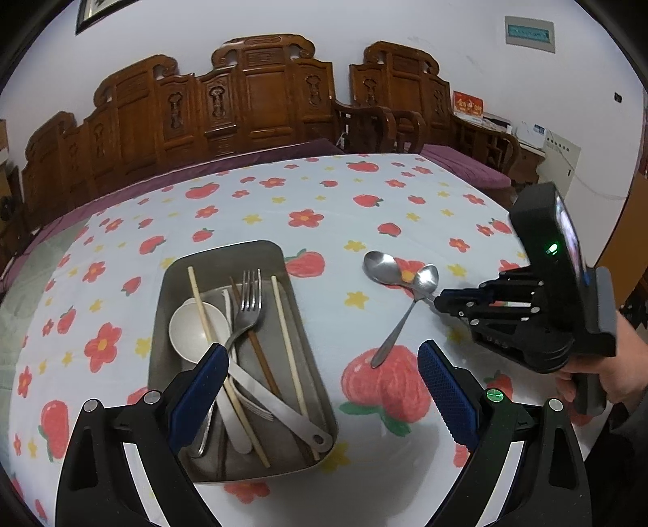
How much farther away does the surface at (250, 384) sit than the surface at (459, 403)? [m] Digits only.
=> 0.094
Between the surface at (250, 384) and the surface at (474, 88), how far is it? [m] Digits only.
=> 2.039
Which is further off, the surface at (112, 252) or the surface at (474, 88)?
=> surface at (474, 88)
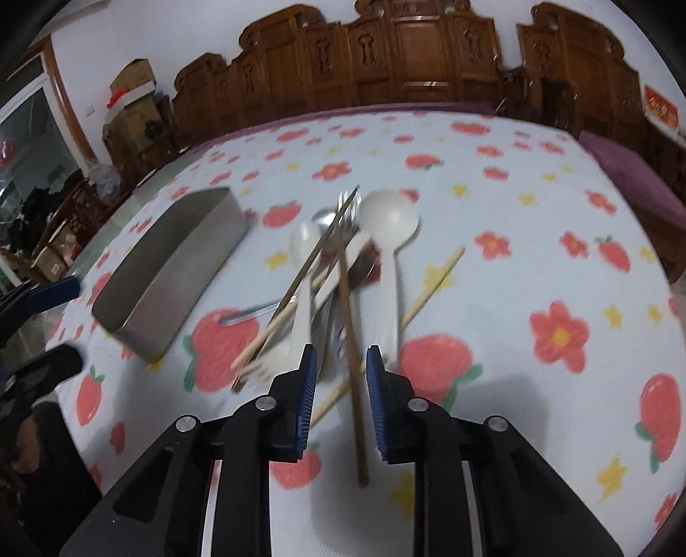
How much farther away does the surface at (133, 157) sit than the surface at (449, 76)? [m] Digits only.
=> 0.462
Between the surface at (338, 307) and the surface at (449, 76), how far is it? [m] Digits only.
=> 1.183
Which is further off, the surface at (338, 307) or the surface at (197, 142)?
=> surface at (197, 142)
